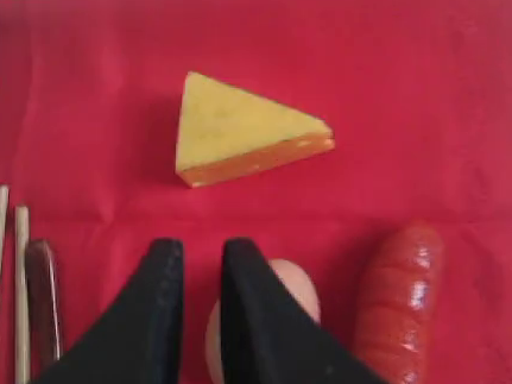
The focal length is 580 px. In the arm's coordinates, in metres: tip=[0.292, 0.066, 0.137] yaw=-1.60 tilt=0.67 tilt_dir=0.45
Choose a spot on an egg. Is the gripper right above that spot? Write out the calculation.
Egg: at (304, 285)
Where the gripper would land: (313, 270)
Error right in the picture: about -0.001 m
Error up in the picture: about -0.005 m
Picture right, in the arm's axes = (cos(yaw), sin(yaw)) = (cos(-1.60), sin(-1.60)) = (-0.029, -1.000)
Picture up, in the arm's axes = (-sin(yaw), cos(yaw)) = (1.000, -0.029)
Move = error right * picture right + error up * picture up = -0.001 * (-0.029, -1.000) + (-0.005) * (1.000, -0.029) = (-0.005, 0.001) m
New position = tip + move = (0.292, 0.066) + (-0.005, 0.001) = (0.287, 0.067) m
Distance to move = sqrt((-0.005)^2 + 0.001^2) = 0.005 m
Lined up (within 0.02 m)? 0.005 < 0.02, so yes
